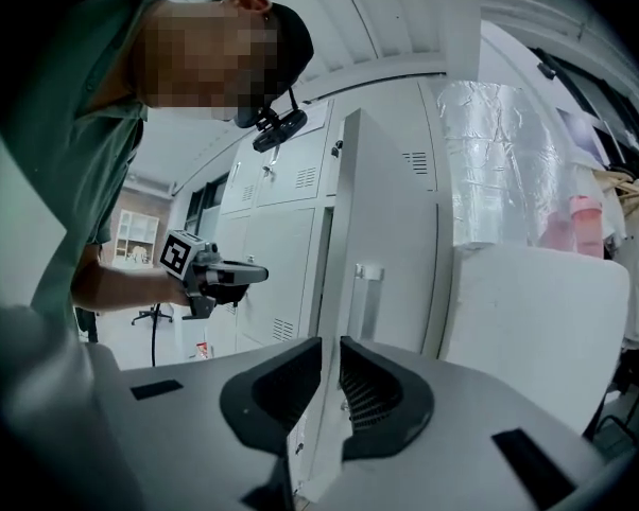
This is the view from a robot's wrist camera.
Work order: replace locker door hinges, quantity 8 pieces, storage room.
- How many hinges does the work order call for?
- 8 pieces
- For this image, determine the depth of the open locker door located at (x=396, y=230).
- approx. 14.7 cm
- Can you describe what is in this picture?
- A person in a green shirt and dark cap holds a gripper device with a black-and-white marker beside a row of pale metal lockers, while the camera's own black gripper jaws are at an open locker door.
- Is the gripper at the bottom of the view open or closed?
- Its jaws are nearly closed, with just a narrow gap between them.
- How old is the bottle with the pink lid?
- The photo can't tell me how old the bottle is.
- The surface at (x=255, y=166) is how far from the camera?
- approx. 60.9 cm
